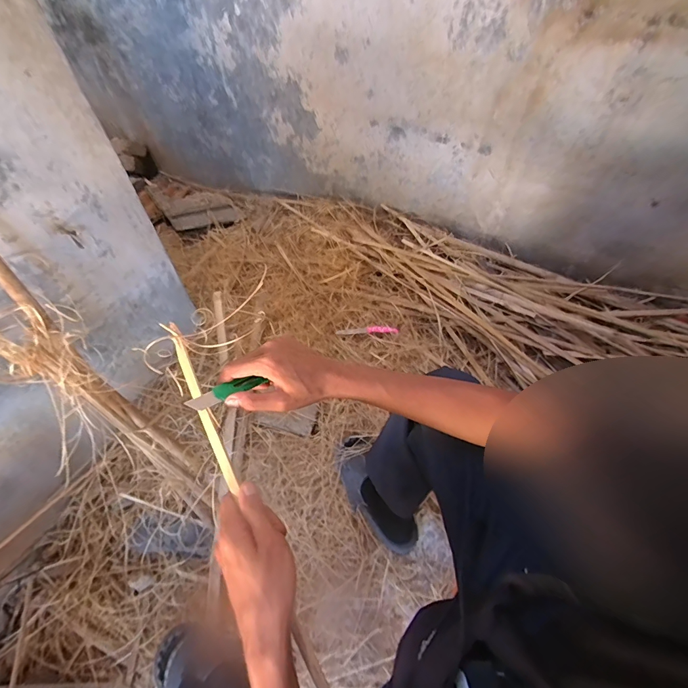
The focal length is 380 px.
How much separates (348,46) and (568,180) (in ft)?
2.556

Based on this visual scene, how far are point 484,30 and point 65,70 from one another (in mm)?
921

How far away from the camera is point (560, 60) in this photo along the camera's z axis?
0.973m

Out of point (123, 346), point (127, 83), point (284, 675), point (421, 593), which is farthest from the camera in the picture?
point (127, 83)

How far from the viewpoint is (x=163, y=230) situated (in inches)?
58.45

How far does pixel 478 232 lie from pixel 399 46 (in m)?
0.602

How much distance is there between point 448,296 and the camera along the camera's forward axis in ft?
3.807

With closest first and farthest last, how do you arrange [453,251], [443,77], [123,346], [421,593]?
[421,593] < [123,346] < [443,77] < [453,251]

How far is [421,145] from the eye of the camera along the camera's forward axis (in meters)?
1.177

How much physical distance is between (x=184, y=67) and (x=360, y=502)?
1488 mm

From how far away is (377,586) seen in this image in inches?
32.66

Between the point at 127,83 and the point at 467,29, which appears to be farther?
the point at 127,83

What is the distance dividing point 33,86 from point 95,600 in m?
0.988

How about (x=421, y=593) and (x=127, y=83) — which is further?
(x=127, y=83)

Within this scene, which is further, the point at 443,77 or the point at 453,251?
the point at 453,251

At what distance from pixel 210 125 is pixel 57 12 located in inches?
22.49

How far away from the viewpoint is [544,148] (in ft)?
3.633

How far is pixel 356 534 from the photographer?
0.884 metres

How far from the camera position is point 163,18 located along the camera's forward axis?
1.183 meters

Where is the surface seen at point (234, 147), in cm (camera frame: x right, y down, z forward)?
(-42.6, -76.6, 146.6)

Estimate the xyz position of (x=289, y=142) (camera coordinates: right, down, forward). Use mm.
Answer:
(-194, -723, 1351)

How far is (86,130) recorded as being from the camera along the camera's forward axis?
67.7 centimetres

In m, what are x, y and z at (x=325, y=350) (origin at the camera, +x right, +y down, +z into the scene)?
(-0.052, 0.020, 1.084)
